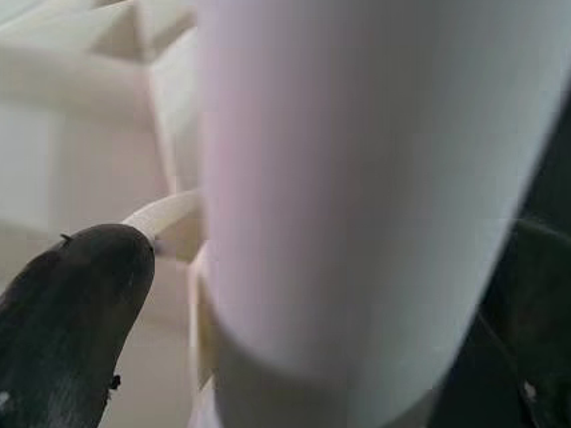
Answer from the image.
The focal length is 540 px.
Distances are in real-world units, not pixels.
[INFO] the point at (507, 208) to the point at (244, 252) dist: 31 millimetres
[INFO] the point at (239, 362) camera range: 72 millimetres
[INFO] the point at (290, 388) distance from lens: 69 millimetres
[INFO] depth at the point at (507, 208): 63 millimetres
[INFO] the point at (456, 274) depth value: 62 millimetres
